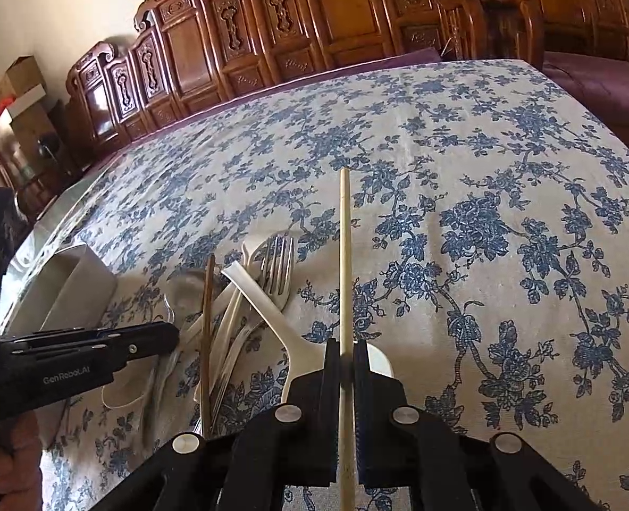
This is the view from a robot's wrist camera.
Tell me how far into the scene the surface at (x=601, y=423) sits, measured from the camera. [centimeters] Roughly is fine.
9
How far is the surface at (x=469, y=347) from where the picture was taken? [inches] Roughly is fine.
6
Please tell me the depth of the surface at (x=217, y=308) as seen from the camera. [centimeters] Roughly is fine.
22
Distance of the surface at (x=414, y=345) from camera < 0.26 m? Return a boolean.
True
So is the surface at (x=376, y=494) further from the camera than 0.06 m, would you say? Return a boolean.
True
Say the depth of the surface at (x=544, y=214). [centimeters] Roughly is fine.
19
